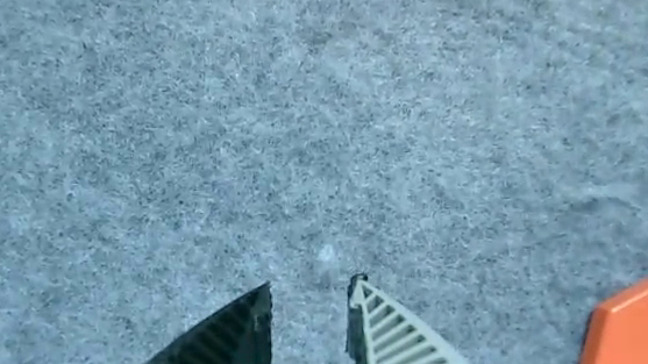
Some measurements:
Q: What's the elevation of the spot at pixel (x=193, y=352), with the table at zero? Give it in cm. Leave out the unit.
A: 6.0
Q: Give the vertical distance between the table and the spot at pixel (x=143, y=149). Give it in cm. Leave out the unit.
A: 0.0
